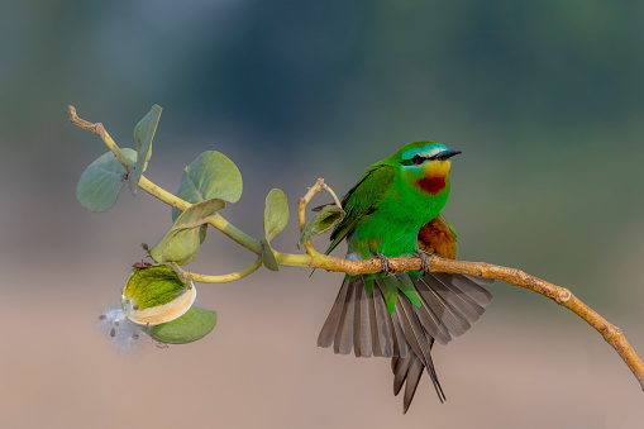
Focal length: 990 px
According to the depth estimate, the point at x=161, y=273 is 0.674 meters from the camera.
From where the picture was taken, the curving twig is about 0.798 meters away.
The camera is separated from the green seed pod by 0.679 meters.
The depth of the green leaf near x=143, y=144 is 0.660 meters.
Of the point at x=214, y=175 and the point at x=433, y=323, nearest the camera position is the point at x=214, y=175.
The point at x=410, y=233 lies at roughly 0.984 meters from the camera.
